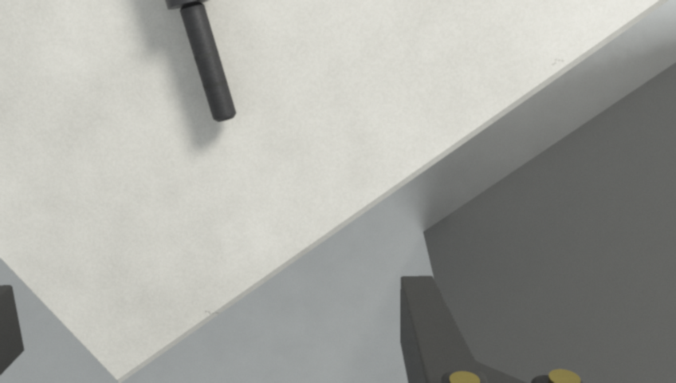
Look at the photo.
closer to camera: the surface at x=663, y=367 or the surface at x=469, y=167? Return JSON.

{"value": "surface at x=663, y=367"}

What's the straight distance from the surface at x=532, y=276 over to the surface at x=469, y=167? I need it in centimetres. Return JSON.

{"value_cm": 33.5}

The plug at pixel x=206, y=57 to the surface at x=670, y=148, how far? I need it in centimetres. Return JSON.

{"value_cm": 70.9}

